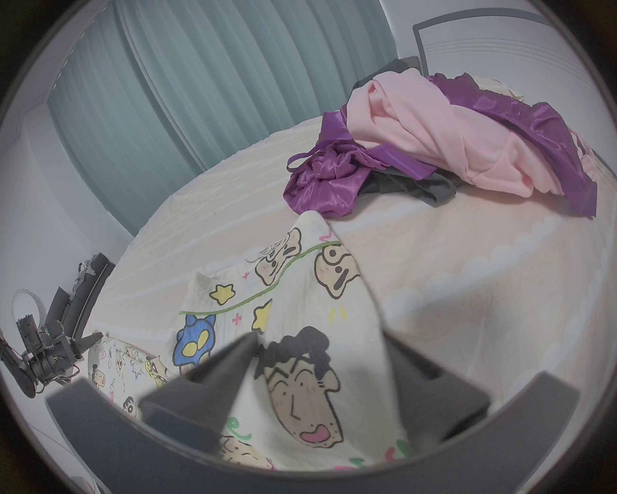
Is the surface at column 421, row 323 set back farther from the camera than the surface at column 326, row 187?
=> no
How much is the distance from the surface at column 170, row 243 to the surface at column 391, row 130?
=> 40.9 cm
As seen in the photo, which lies farther from the camera: the surface at column 170, row 243 or the surface at column 350, row 161?
=> the surface at column 170, row 243
Give me the range from the camera to the surface at column 391, row 130.
=> 10.3 cm
The surface at column 212, row 269 closer than the surface at column 298, row 368?
=> no
